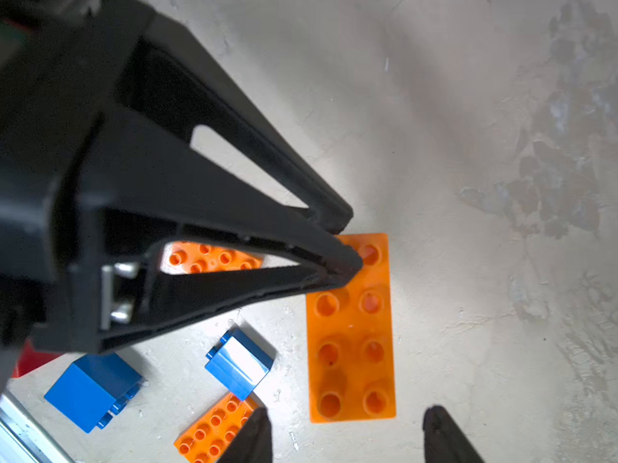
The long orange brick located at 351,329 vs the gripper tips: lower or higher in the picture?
higher
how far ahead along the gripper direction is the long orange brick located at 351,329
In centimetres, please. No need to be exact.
4
